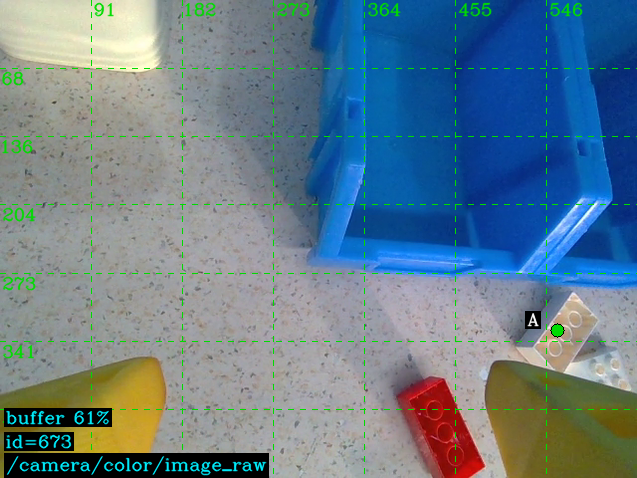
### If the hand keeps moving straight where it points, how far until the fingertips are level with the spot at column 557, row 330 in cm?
17.1 cm.

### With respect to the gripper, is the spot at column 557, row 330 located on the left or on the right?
Right.

